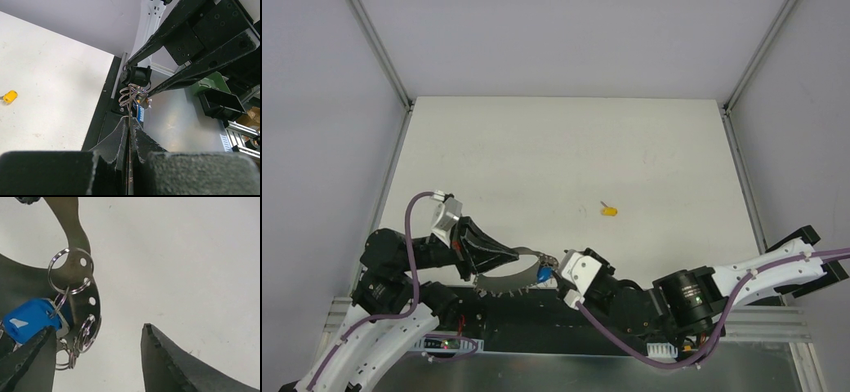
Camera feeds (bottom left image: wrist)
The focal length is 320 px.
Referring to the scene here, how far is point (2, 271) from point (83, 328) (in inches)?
2.78

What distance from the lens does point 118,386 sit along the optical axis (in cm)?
46.8

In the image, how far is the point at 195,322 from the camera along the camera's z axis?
0.574m

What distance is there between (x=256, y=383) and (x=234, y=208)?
15.70 inches

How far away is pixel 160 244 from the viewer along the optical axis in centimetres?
62.4

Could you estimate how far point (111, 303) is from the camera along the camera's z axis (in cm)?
52.4

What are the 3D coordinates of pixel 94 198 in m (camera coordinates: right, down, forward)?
(-0.069, -0.184, 0.613)

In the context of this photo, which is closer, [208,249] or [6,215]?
[6,215]

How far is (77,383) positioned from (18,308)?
0.293m

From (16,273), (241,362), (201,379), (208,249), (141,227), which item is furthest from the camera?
(208,249)

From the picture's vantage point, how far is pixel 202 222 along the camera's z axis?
69.9 centimetres

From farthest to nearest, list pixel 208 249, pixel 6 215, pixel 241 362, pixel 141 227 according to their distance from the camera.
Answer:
pixel 208 249 → pixel 141 227 → pixel 241 362 → pixel 6 215

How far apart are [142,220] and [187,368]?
56.4 cm

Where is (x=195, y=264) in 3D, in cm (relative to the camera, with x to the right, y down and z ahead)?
(12.3, -5.7, 63.5)

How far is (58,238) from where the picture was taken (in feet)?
1.771

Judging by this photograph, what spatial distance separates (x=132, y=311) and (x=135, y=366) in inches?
3.56

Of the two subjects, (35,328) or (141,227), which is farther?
(141,227)

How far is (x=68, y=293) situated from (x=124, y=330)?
36.1cm

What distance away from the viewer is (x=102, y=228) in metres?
0.586

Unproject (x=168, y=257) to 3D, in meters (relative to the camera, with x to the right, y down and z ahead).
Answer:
(0.070, -0.070, 0.617)

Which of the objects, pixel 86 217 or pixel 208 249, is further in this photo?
pixel 208 249

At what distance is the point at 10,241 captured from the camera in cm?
50.2

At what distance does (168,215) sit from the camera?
26.31 inches
